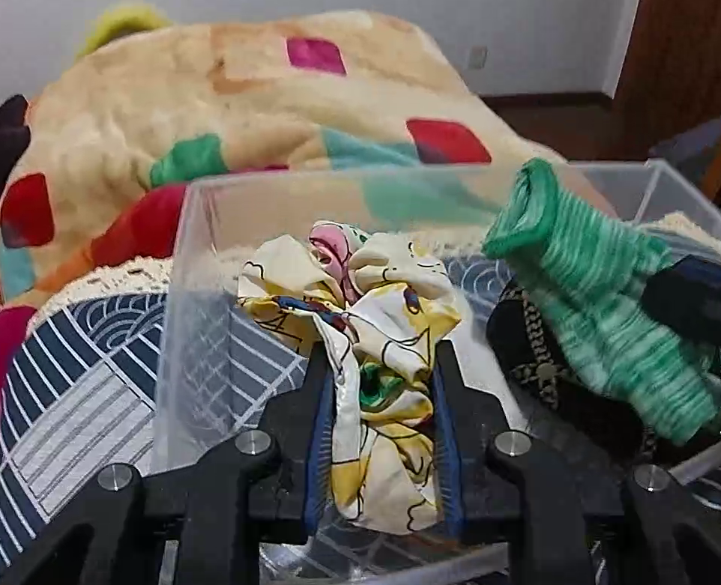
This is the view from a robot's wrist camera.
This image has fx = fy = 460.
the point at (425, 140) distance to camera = 0.50 meters
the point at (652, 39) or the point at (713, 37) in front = The point at (713, 37)
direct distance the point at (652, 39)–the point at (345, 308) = 2.23 meters
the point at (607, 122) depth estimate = 1.85 meters
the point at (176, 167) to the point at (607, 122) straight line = 2.06 meters
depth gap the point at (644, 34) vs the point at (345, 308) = 1.45 meters
